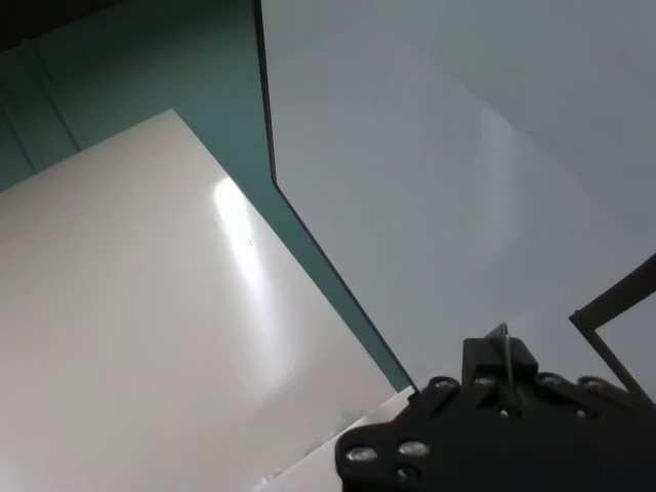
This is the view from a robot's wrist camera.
depth to the point at (213, 294) (meters): 1.42
depth to the point at (167, 234) (meters): 1.53
depth to the point at (609, 330) (meters): 0.40
depth to the point at (558, 166) (meters): 0.36
depth to the point at (175, 418) (meters): 1.25
depth to the point at (611, 69) (meters): 0.29
Euclidean distance the point at (213, 294) to the point at (175, 418) (meters): 0.29
the point at (558, 166) / the point at (167, 234) distance (meters): 1.29
